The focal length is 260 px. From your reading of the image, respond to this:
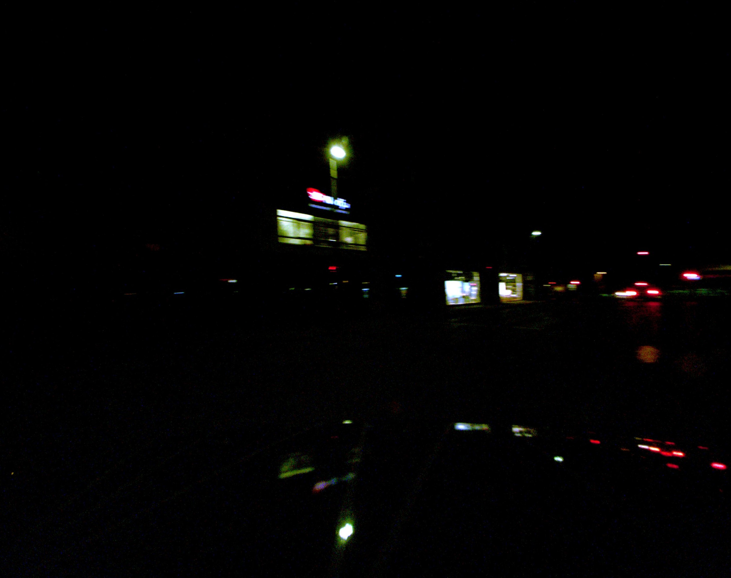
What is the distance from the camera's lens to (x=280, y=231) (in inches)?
551

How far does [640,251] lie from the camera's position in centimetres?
3484

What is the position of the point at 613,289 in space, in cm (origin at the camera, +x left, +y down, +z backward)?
(-6963, -62, -7244)

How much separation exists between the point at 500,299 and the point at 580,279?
3814 centimetres

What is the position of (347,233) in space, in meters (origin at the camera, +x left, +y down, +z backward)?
(1.30, -3.80, -16.75)

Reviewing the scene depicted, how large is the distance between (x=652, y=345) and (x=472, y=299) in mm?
20681

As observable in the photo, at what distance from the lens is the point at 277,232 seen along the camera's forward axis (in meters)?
13.8

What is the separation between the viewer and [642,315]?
549 inches

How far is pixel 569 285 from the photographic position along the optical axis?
185 ft

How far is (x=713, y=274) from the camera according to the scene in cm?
3991

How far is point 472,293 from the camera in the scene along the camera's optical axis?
28075 millimetres

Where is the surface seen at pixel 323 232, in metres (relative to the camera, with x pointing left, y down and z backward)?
(2.66, -3.61, -15.69)

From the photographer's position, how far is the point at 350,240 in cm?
1703

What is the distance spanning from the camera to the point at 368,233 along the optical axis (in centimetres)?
1774
